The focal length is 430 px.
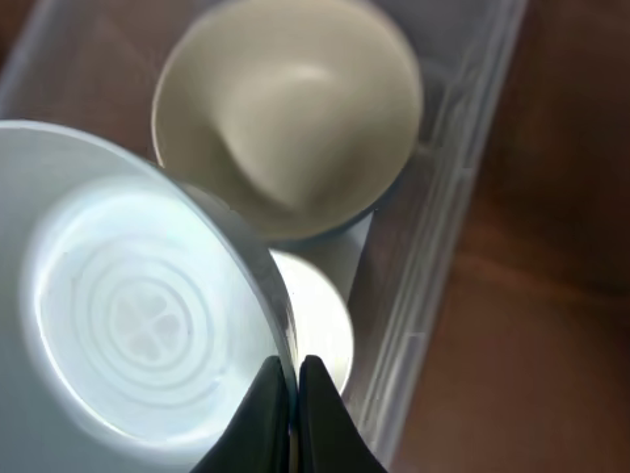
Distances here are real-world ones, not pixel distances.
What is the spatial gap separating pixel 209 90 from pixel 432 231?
0.656 ft

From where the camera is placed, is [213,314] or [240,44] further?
[240,44]

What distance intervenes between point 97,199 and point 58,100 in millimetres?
344

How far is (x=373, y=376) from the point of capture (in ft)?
1.042

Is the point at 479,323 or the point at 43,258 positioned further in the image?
the point at 479,323

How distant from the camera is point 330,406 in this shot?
0.243 ft

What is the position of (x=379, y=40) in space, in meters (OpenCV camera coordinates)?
(0.040, -0.122, 0.265)

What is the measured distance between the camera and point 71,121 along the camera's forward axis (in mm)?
391

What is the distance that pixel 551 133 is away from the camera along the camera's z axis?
344 millimetres

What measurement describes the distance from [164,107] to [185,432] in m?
0.214

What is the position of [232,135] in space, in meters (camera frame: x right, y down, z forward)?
(-0.065, -0.079, 0.332)

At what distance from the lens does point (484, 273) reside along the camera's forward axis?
32.6cm

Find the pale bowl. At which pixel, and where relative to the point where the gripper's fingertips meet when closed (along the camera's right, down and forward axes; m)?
(124, 315), offset (-0.056, -0.008, 0.041)

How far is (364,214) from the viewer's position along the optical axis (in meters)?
0.247

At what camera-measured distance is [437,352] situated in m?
0.318

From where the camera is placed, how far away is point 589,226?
32.6 cm

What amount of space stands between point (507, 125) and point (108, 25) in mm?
384

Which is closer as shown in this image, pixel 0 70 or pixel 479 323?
pixel 479 323
